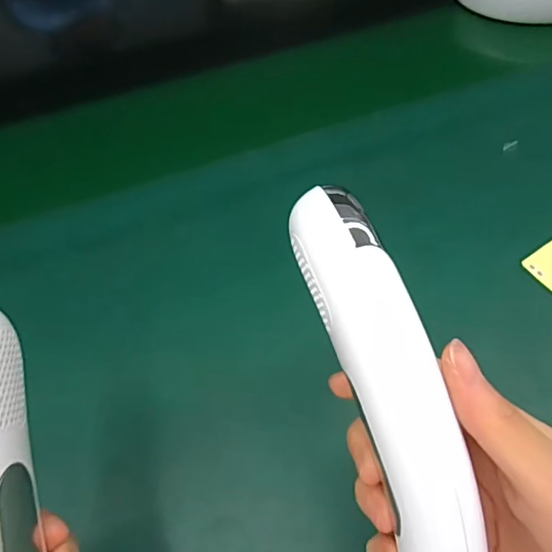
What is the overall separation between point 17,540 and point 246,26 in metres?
1.758

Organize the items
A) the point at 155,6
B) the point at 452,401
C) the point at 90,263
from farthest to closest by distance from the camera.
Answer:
the point at 155,6, the point at 90,263, the point at 452,401

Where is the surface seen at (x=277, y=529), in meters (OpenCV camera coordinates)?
(0.001, 0.140, 0.305)

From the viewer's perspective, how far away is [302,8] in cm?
168.8

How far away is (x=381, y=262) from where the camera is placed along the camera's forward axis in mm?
181

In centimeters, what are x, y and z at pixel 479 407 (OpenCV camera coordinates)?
(6.6, 4.1, 17.2)

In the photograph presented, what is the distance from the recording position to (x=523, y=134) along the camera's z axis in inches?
18.35

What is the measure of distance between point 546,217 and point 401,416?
29.7cm

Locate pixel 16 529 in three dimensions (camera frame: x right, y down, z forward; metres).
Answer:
(-0.101, 0.097, 0.211)

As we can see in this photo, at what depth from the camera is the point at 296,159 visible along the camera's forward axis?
42.8 cm

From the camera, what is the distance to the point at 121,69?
5.441ft

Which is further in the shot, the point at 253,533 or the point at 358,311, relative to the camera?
the point at 253,533

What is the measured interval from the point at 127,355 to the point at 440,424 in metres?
0.244

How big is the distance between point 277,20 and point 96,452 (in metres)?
1.684

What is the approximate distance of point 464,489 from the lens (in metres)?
0.173

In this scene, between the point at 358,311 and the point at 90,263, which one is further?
the point at 90,263

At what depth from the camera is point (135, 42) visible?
63.75 inches

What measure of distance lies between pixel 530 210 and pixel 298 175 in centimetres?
18.5

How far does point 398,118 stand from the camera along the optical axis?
473 millimetres

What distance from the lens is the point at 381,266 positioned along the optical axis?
181mm

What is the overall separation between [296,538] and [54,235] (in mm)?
294

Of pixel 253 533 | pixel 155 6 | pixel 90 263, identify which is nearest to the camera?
pixel 253 533
